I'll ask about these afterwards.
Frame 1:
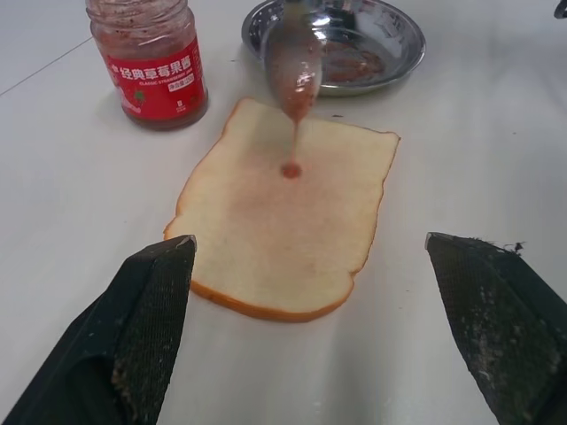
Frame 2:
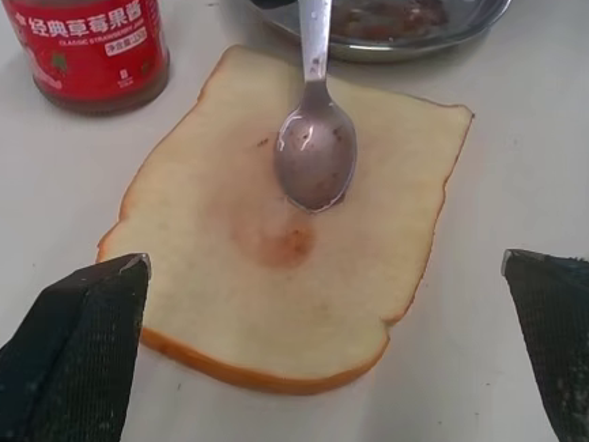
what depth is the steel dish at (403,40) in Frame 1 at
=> Around 28.1 cm.
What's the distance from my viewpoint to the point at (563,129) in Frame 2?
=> Around 23.0 cm.
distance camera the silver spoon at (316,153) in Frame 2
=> Around 17.8 cm.
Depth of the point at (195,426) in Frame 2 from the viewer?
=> Around 14.8 cm.
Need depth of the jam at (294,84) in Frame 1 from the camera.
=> Around 15.0 cm.
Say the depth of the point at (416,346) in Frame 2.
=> Around 16.6 cm.
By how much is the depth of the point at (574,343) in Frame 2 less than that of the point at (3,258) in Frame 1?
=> 9.4 cm.
